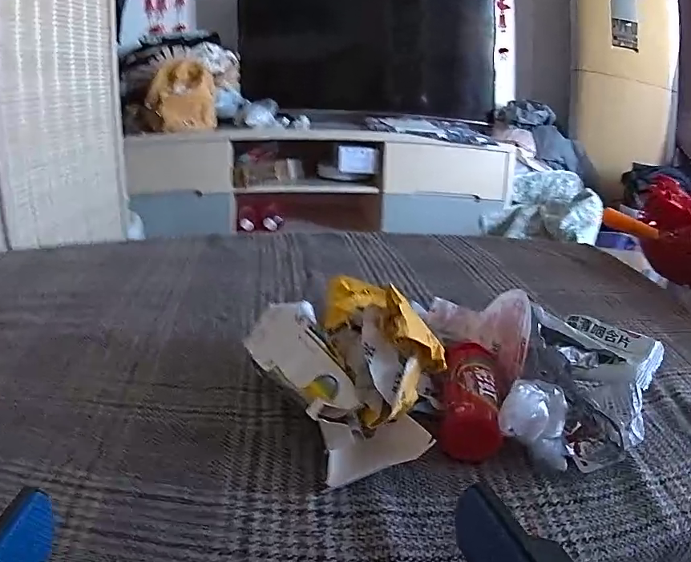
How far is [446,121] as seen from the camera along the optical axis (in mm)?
1976

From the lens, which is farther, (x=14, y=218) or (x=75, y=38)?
(x=75, y=38)

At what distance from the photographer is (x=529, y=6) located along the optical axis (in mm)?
1979

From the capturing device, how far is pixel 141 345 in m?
0.35

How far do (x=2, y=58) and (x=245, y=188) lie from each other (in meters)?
1.04

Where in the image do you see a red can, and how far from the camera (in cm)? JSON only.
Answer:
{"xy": [472, 408], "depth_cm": 25.4}

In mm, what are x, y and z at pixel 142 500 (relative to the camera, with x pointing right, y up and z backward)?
(-96, -105, -205)

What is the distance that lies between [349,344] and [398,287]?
235 millimetres

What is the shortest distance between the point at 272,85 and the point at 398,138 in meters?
0.58

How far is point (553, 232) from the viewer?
1605 mm

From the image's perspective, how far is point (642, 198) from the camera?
1.61 meters

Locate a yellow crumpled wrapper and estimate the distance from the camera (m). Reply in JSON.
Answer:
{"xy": [386, 332], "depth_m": 0.246}

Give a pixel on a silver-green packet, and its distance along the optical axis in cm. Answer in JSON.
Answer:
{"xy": [607, 348], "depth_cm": 27.8}

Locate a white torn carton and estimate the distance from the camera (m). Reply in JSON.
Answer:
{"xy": [298, 364], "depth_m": 0.278}

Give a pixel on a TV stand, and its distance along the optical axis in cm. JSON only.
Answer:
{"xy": [322, 179], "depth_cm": 170.9}

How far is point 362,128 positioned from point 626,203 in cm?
104.9

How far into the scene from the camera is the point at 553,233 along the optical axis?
1.60 m

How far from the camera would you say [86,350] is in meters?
0.33

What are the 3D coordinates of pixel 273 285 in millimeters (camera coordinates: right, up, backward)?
(-69, -4, -473)

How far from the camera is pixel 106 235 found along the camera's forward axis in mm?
1047

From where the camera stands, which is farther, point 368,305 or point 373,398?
point 368,305

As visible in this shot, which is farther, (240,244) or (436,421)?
(240,244)

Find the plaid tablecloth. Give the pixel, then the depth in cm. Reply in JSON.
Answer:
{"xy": [114, 396], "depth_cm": 28.2}
